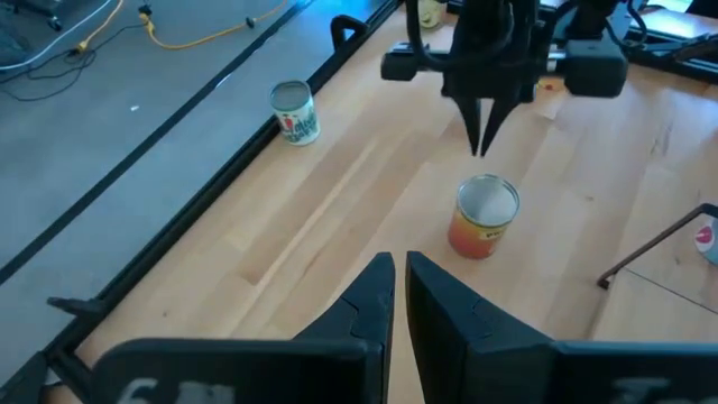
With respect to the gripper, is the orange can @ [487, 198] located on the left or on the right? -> Right.
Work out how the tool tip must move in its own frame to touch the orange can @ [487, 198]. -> 13.0 cm right, 7.7 cm down, 29.2 cm forward.
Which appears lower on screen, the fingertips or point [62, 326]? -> Point [62, 326].
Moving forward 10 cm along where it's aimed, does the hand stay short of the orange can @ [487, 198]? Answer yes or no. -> Yes.
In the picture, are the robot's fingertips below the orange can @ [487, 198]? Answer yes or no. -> Yes.
